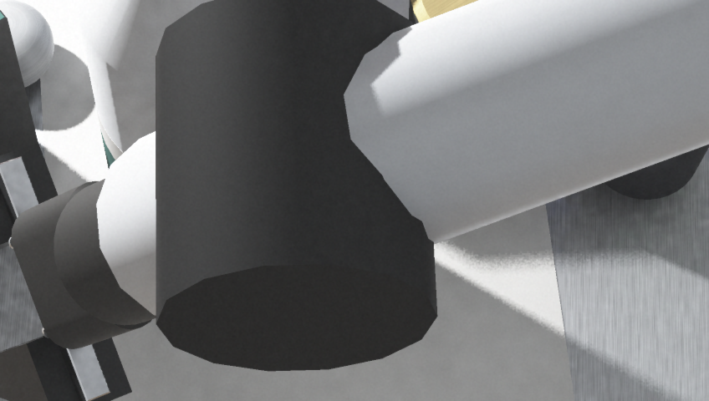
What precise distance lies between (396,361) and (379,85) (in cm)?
42.8

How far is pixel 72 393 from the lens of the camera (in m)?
0.94

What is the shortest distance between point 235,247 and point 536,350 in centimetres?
45.4

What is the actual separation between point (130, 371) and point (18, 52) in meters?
0.16

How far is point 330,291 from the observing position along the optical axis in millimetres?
763

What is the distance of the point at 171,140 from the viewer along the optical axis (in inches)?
30.87

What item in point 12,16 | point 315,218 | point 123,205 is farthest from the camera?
point 12,16

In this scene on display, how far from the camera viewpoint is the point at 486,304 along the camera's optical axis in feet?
3.92

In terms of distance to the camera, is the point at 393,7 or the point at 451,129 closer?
the point at 451,129

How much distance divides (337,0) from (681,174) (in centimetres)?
44.1

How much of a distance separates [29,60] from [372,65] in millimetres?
465

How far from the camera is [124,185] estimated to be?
2.722 feet

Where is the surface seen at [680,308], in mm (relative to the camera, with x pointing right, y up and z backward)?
(149, -50, -1195)

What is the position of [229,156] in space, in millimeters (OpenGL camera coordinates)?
(-37, 13, -764)

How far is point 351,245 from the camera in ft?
2.46

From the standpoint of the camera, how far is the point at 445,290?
1199 mm

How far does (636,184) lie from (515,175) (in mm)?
440

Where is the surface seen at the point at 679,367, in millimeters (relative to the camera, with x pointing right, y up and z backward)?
(147, -76, -1183)

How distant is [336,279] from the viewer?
2.478ft

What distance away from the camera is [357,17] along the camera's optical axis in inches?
30.93

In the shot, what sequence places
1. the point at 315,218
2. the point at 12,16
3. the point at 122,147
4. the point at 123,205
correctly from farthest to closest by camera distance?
the point at 12,16
the point at 122,147
the point at 123,205
the point at 315,218

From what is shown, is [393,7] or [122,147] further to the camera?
[393,7]
